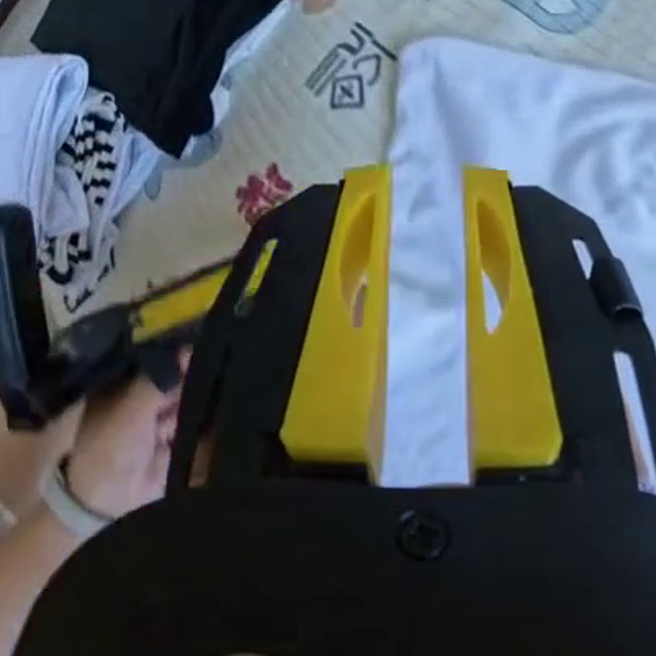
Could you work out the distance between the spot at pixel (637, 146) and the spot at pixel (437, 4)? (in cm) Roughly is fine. 18 centimetres
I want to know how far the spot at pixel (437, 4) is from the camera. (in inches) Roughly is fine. 10 inches
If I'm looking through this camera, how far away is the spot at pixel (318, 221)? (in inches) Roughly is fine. 4 inches
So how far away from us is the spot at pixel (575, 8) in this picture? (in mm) 216 millimetres
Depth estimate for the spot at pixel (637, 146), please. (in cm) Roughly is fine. 21 centimetres
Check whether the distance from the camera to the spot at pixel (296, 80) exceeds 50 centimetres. no
